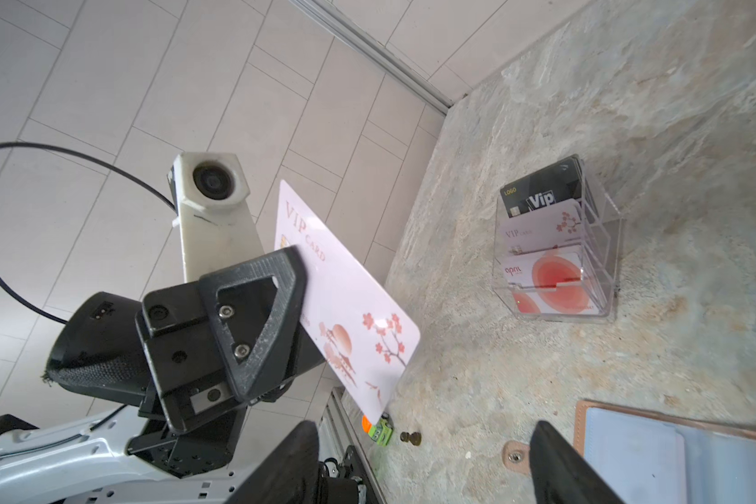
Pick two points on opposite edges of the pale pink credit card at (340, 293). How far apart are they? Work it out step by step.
Real size ≈ 10.0 cm
Edges: (279, 193), (396, 385)
Size in the image = √((396 - 279)² + (385 - 193)²) = 225 px
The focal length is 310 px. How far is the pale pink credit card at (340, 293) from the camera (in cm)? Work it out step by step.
Distance from the camera = focal length × real size / size in the image = 310 × 10.0 / 225 = 13.8 cm
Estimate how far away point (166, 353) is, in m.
0.16
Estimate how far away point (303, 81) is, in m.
0.69
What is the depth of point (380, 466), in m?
0.48
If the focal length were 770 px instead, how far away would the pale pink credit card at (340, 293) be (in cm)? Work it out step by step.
Distance from the camera = focal length × real size / size in the image = 770 × 10.0 / 225 = 34.2 cm
